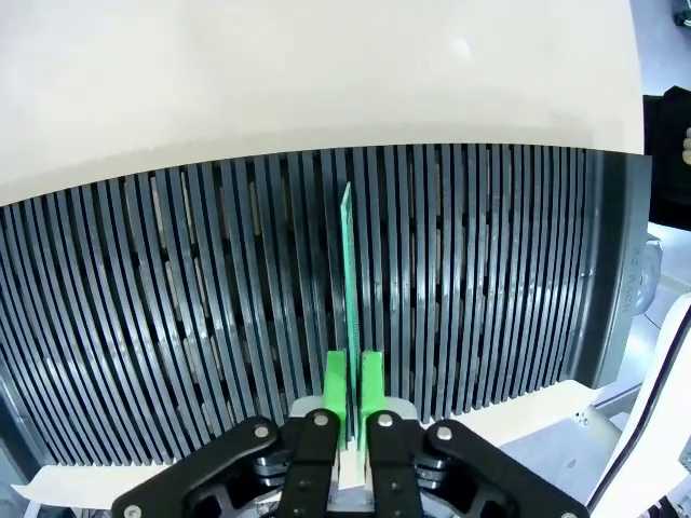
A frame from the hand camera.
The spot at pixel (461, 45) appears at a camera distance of 0.197 m.
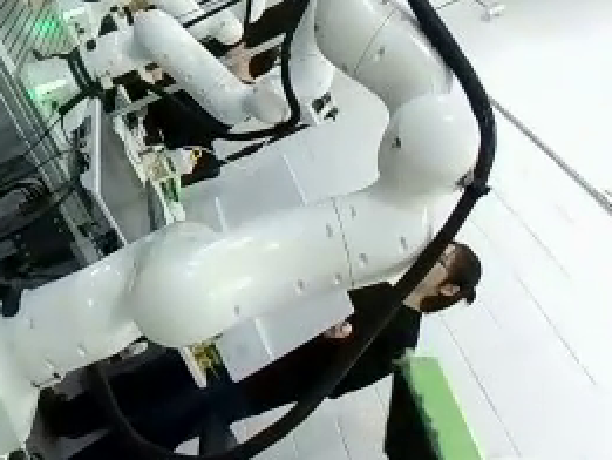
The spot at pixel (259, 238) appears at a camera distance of 0.951 m.
